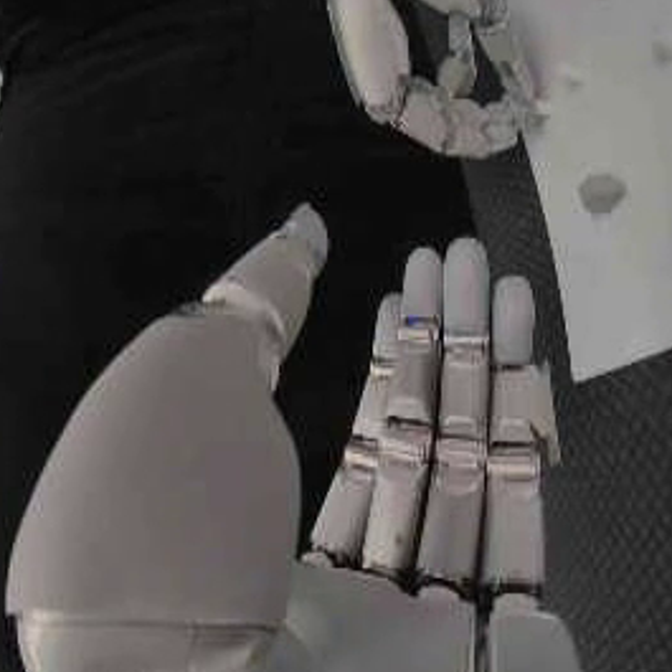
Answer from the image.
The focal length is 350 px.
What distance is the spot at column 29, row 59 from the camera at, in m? Approximately 0.968 meters
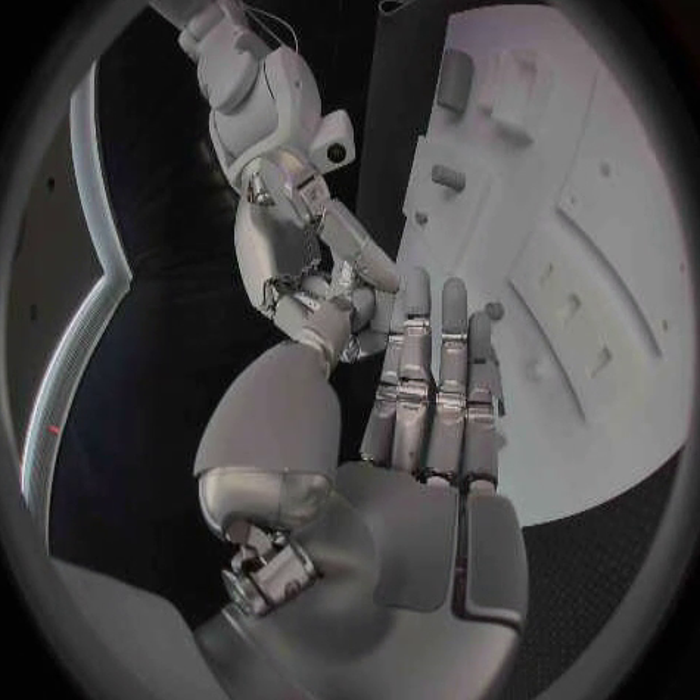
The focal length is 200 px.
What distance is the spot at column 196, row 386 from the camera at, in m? Approximately 0.689 meters
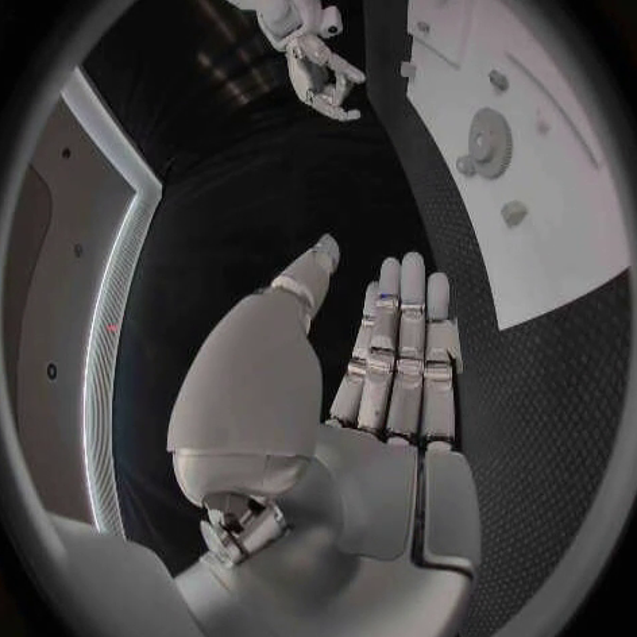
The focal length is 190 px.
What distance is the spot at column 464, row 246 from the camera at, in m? Approximately 0.200 meters
